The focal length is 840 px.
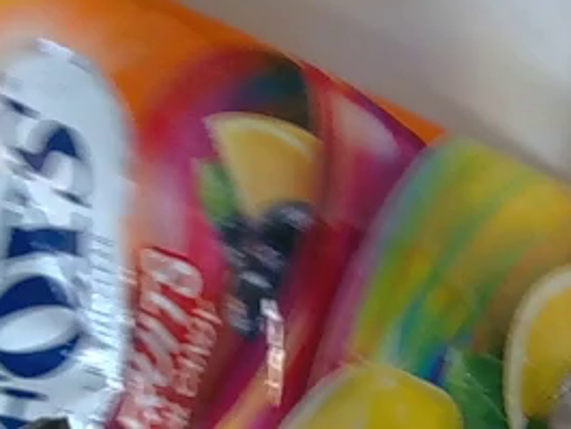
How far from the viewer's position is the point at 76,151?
0.145 meters

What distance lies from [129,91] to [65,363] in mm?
49

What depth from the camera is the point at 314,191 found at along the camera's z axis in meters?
0.139

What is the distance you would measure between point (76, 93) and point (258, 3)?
0.116 ft

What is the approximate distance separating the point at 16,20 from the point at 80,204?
0.032m

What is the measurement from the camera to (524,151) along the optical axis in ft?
0.494

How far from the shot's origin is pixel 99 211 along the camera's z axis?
0.478 ft

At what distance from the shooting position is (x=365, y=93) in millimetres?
153

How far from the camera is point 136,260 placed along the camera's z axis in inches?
5.73

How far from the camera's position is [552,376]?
133mm

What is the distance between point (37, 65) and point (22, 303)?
0.133 ft

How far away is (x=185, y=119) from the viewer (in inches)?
5.59

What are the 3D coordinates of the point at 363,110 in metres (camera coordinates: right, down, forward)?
(0.013, -0.017, 0.140)

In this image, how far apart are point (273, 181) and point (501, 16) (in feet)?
0.158

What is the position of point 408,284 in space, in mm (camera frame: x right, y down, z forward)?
(20, 12, 137)

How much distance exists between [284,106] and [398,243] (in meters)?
0.029

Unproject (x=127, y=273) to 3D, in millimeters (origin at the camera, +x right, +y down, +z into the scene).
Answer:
(-27, 10, 146)

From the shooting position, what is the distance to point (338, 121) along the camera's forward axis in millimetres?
139
